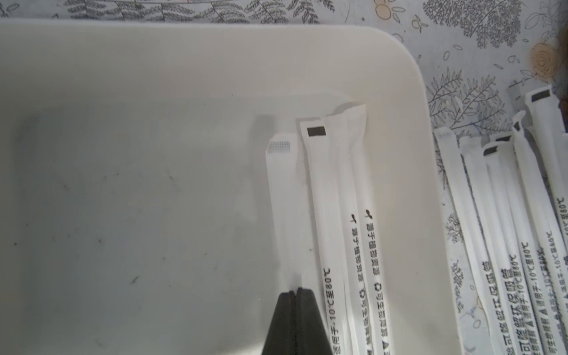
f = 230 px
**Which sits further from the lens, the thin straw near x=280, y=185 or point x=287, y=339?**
thin straw near x=280, y=185

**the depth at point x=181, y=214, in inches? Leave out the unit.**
4.3

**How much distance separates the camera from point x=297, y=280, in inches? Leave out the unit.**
4.6

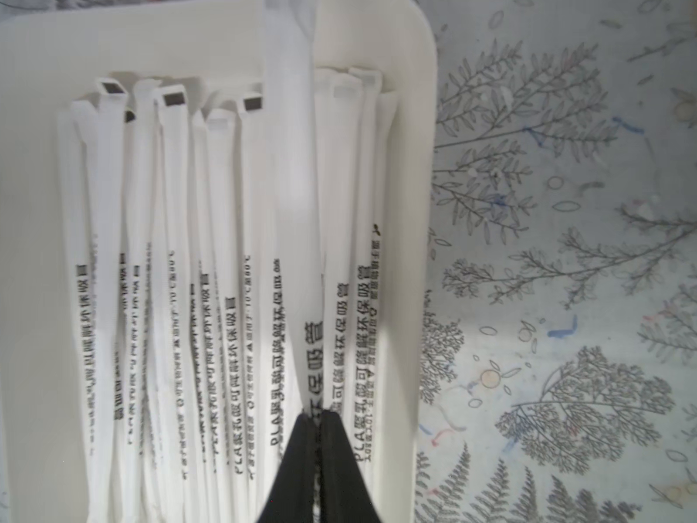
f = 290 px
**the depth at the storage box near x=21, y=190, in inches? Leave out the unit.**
4.9

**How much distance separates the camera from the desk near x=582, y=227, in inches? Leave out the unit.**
5.7

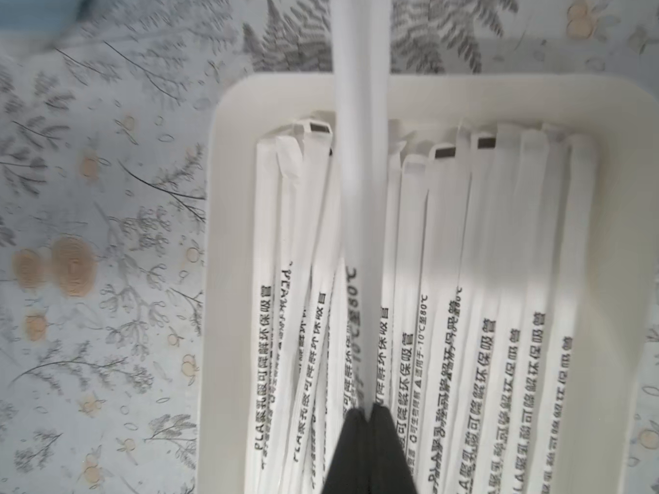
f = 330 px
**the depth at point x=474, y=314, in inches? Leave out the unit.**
6.2

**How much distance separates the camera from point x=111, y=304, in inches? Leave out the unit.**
9.5

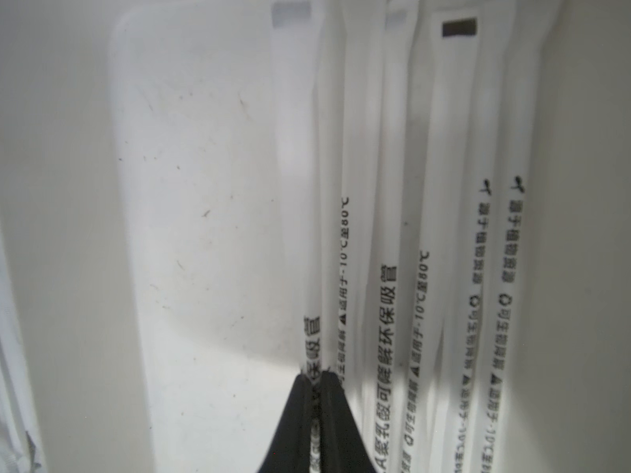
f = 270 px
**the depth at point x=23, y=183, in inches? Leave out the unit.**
3.6

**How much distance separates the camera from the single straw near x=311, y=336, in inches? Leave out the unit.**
3.5

